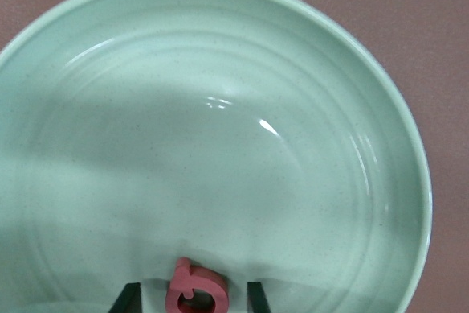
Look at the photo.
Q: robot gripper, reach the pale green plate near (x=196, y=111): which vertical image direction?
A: up
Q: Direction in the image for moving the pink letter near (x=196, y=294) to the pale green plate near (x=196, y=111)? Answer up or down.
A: up
